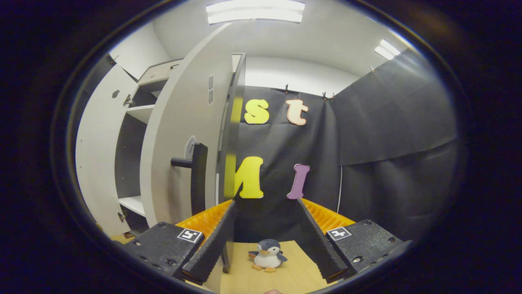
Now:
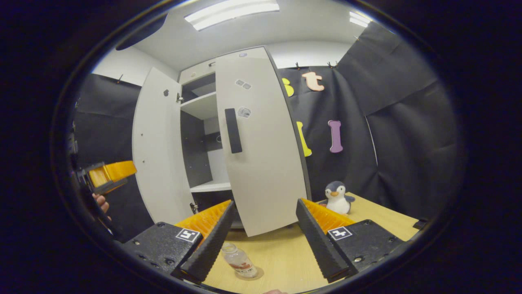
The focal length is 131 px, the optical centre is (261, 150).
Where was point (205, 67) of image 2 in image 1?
[166, 70]
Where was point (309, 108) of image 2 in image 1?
[278, 144]
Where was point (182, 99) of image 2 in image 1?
[131, 103]
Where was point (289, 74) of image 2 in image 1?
[272, 96]
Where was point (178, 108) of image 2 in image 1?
[122, 113]
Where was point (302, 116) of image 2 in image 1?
[266, 152]
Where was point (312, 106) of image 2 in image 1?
[283, 142]
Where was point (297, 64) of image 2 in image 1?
[286, 87]
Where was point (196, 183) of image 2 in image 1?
[124, 195]
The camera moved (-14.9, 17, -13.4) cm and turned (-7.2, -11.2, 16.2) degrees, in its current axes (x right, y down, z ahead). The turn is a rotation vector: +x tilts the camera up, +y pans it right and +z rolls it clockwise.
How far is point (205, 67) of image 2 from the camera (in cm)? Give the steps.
Same point in image 1: (166, 70)
Lens distortion: too large to triangulate
Depth ≈ 51.8 cm
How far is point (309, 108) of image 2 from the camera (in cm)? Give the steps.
Same point in image 1: (278, 144)
Lens distortion: too large to triangulate
Depth ≈ 95.3 cm
